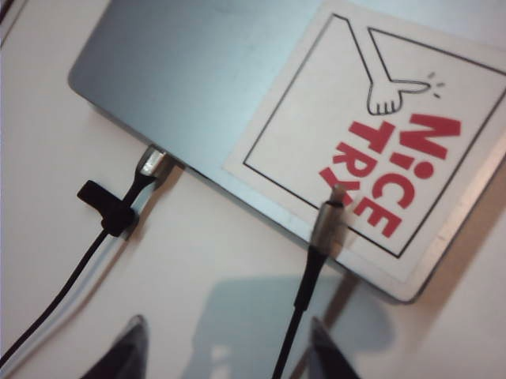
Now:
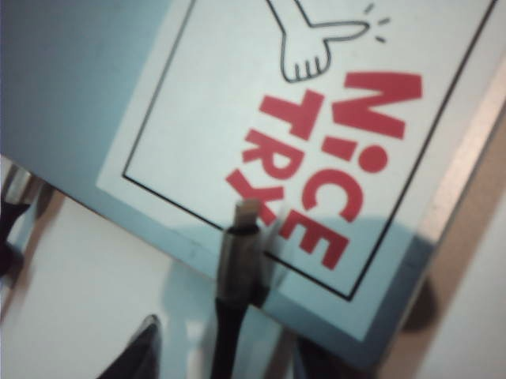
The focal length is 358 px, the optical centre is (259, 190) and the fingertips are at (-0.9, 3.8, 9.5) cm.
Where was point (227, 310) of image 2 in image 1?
[317, 254]
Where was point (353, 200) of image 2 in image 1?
[407, 194]
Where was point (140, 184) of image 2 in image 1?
[256, 170]
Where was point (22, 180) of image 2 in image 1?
[156, 159]
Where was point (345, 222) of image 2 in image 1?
[400, 208]
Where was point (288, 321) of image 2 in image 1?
[354, 268]
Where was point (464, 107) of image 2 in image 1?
[485, 144]
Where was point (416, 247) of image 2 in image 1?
[446, 228]
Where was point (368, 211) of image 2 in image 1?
[417, 202]
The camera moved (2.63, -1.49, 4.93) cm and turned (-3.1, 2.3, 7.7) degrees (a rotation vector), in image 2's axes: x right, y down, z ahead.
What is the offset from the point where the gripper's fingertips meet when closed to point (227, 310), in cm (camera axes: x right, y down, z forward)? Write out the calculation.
Match in image 1: (317, 254)
Lens distortion: small
With the camera's turn undone = (317, 254) rotated by (3.1, -2.3, -7.7) degrees = (309, 227)
Parallax in y = 227 - 310 = -83 px
Pixels from centre = 227 - 190 = 37 px
Depth = (focal length × move down - pixels from centre × move ahead) / parallax = (358 × (-1.49) - 37 × 4.93) / (-83) = (-533.42 - 182.41) / (-83) = -715.83 / (-83) = 8.6 cm
Right of the camera = (x - centre x) × depth / focal length = (227 - 259) × 8.6 / 358 = -0.8 cm
Down from the camera = (y - centre y) × depth / focal length = (310 - 190) × 8.6 / 358 = 2.9 cm
Offset = (right, down, depth) - fingertips = (-0.8, 2.9, 8.6) - (-0.9, 3.8, 9.5) = (0.1, -0.9, -0.9) cm
If I closed now, would that point be between the fingertips? maybe
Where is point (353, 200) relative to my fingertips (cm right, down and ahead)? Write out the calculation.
Match in image 1: (407, 194)
Lens distortion: small
With the camera's turn undone = (407, 194) rotated by (3.1, -2.3, -7.7) degrees = (389, 156)
Parallax in y = 156 - 200 = -44 px
Pixels from centre = 156 - 190 = -34 px
Depth = (focal length × move down - pixels from centre × move ahead) / parallax = (358 × (-1.49) - (-34) × 4.93) / (-44) = (-533.42 - (-167.62)) / (-44) = -365.8 / (-44) = 8.3 cm
Right of the camera = (x - centre x) × depth / focal length = (353 - 259) × 8.3 / 358 = 2.2 cm
Down from the camera = (y - centre y) × depth / focal length = (200 - 190) × 8.3 / 358 = 0.2 cm
Offset = (right, down, depth) - fingertips = (2.2, 0.2, 8.3) - (-0.9, 3.8, 9.5) = (3.1, -3.6, -1.2) cm
If I closed now, would that point be between the fingertips? no
